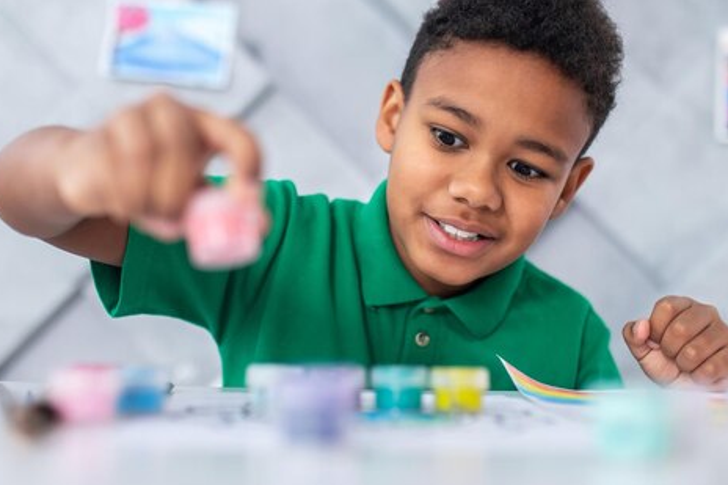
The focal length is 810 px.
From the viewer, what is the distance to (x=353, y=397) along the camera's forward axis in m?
0.28

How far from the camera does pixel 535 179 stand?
63 centimetres

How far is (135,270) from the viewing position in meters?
0.54

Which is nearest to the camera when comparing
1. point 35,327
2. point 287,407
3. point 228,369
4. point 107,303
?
point 287,407

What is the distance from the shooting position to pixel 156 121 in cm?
27

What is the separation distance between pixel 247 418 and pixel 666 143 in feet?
2.89

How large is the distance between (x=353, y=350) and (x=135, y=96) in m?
0.53

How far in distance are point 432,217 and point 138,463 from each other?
442 mm

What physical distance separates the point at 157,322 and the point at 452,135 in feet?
1.73

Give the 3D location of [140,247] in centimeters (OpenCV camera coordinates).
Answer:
(-15, 0, 54)

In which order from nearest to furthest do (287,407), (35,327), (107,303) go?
(287,407)
(107,303)
(35,327)

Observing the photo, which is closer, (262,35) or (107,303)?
(107,303)

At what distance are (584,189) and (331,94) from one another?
0.34 metres

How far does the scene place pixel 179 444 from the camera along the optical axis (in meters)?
0.25

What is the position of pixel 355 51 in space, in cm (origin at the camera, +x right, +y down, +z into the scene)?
(-1, -24, 103)

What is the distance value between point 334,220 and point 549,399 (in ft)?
1.12

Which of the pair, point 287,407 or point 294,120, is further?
point 294,120

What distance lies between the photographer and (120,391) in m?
0.29

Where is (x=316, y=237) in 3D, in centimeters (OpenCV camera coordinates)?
(-4, 0, 67)

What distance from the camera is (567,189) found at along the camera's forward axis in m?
0.72

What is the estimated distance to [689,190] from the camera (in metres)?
1.05

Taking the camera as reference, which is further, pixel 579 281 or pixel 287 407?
pixel 579 281

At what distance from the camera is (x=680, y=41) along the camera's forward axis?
1.06 metres
